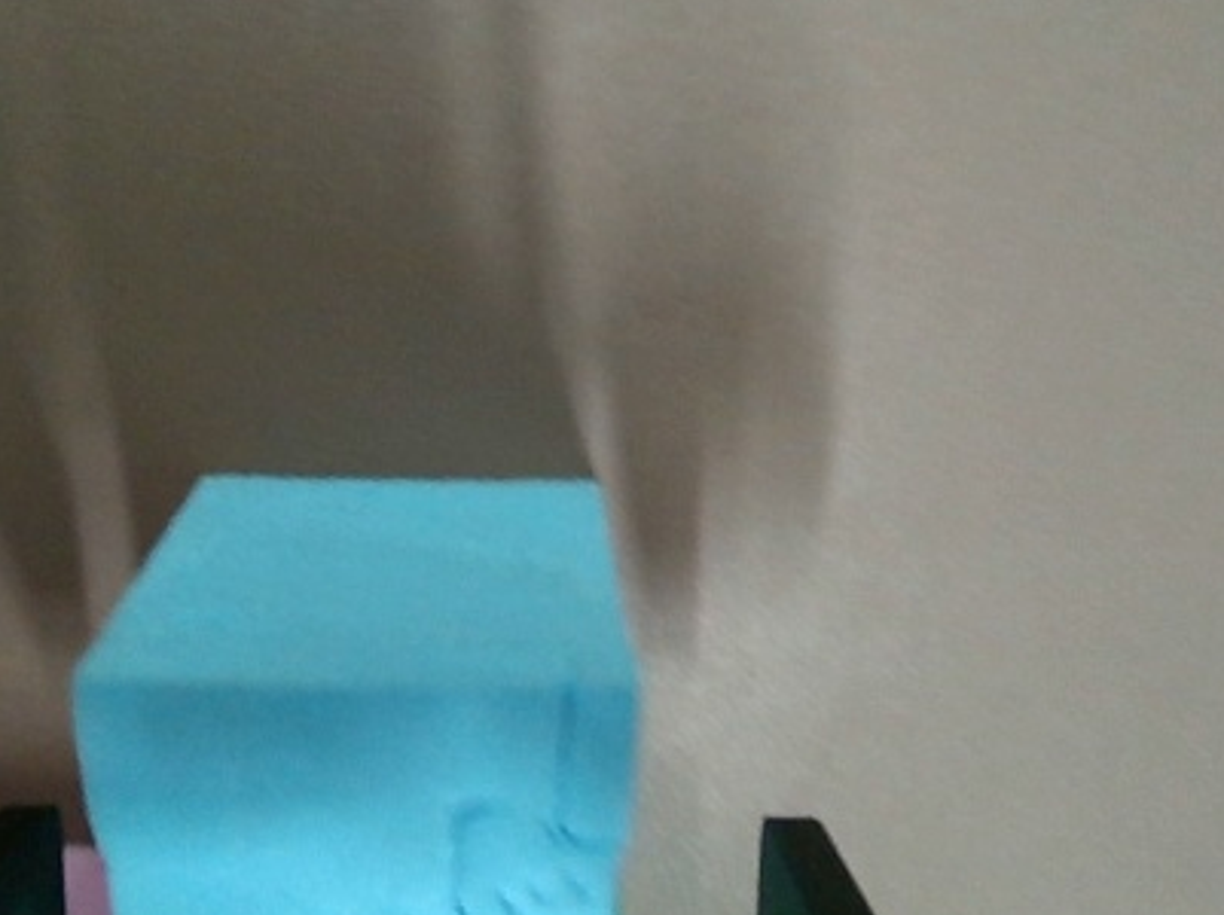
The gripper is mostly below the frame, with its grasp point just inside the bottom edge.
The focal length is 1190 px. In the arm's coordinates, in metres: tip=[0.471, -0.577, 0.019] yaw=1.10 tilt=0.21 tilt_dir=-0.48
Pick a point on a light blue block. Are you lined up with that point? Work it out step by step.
Light blue block: pixel (352, 699)
Going straight down, the gripper lands at: (414, 877)
Gap right in the picture ≈ -0.002 m
Gap up in the picture ≈ 0.050 m
Picture right, in the arm's axes = (cos(yaw), sin(yaw)) = (cos(1.10), sin(1.10)) = (0.454, 0.891)
Picture up, in the arm's axes = (-sin(yaw), cos(yaw)) = (-0.891, 0.454)
Move = gap right × picture right + gap up × picture up = -0.002 × (0.454, 0.891) + 0.050 × (-0.891, 0.454) = (-0.045, 0.021) m
Target = tip + move = (0.471, -0.577) + (-0.045, 0.021) = (0.426, -0.556) m
Length of the move = √((-0.045)² + 0.021²) = 0.050 m
Lined up (within 0.02 m)? 0.050 ≥ 0.02, so no
